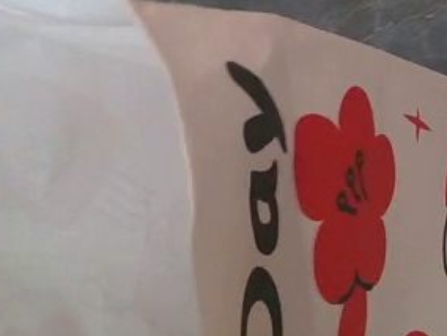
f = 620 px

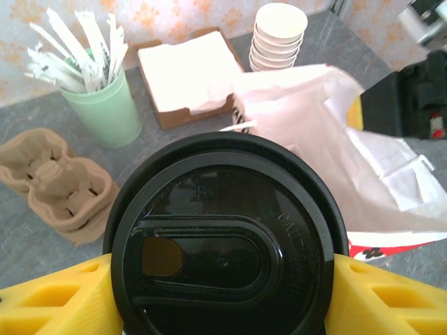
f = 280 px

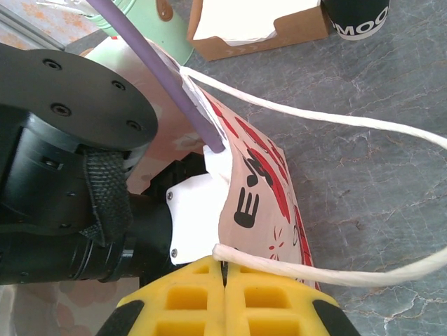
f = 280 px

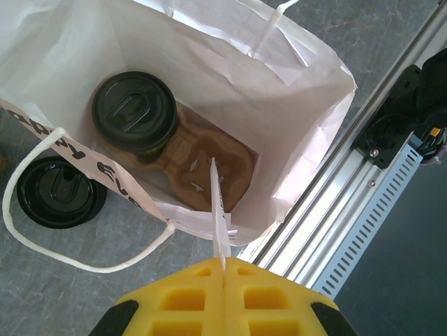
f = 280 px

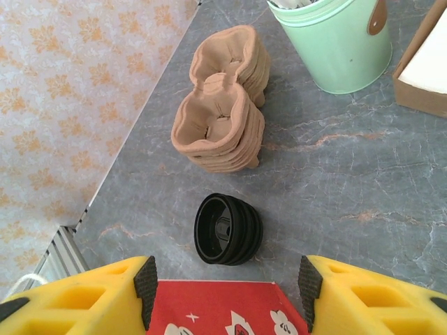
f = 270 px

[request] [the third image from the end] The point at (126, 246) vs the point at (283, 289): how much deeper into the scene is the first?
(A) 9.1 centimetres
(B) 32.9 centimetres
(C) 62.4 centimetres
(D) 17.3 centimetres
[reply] A
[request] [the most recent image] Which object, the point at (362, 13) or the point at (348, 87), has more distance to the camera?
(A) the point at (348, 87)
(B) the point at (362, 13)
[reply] A
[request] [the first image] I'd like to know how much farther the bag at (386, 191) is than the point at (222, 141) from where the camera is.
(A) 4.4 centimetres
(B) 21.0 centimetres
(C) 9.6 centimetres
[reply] A
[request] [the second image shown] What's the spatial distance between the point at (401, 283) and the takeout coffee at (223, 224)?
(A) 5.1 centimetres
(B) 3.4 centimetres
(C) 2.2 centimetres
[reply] A
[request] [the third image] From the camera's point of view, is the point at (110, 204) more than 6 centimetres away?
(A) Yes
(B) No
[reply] A
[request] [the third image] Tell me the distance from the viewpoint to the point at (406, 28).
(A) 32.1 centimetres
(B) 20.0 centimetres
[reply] A
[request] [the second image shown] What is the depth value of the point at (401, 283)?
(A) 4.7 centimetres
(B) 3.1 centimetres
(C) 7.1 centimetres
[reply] C
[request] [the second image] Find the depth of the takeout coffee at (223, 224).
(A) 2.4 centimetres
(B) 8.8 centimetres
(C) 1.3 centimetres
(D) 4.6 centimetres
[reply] B
